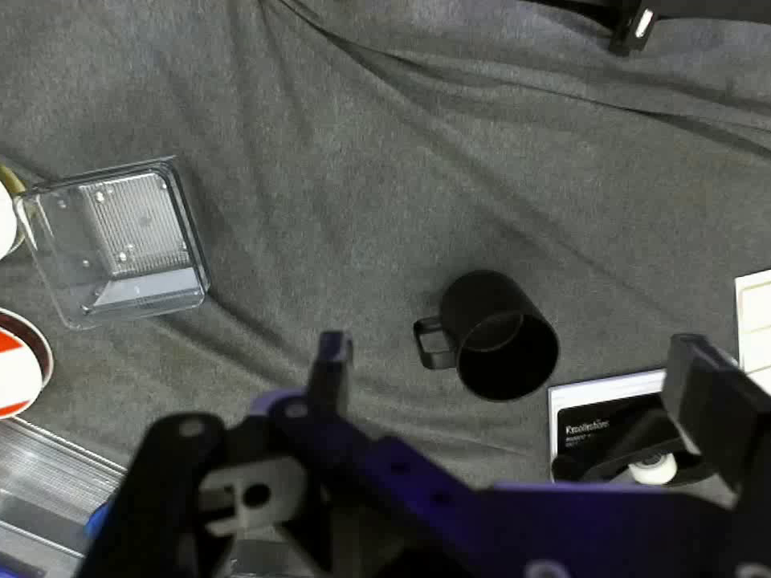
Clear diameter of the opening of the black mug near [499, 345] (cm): 7.6
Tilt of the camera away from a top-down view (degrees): 25
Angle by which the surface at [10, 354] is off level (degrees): 3
